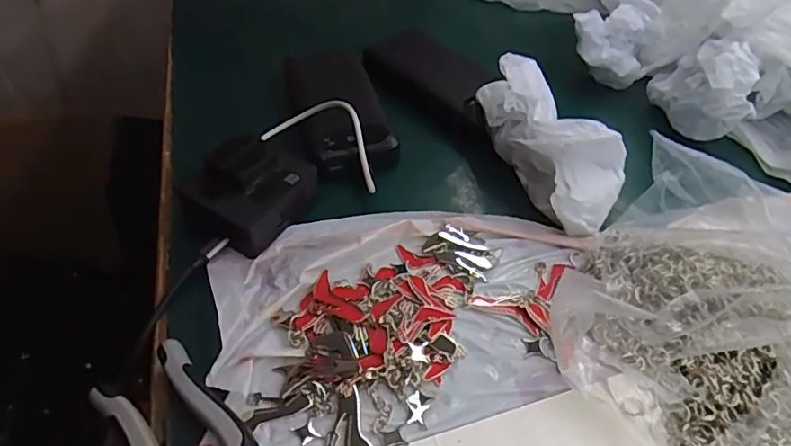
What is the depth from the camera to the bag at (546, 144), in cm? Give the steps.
Edge pixels: (480, 88), (614, 204)
Actual size across the view ≈ 13.5 cm
Size in pixels = sqrt((614 - 480)^2 + (204 - 88)^2) = 177 px
Focal length ≈ 540 px
Distance from the camera = focal length * actual size / size in pixels = 540 * 13.5 / 177 = 41.2 cm
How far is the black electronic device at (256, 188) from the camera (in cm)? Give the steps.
Edge pixels: (313, 164), (231, 248)
Actual size across the view ≈ 8.5 cm
Size in pixels = sqrt((313 - 231)^2 + (248 - 164)^2) = 117 px
Distance from the camera = focal length * actual size / size in pixels = 540 * 8.5 / 117 = 39.2 cm
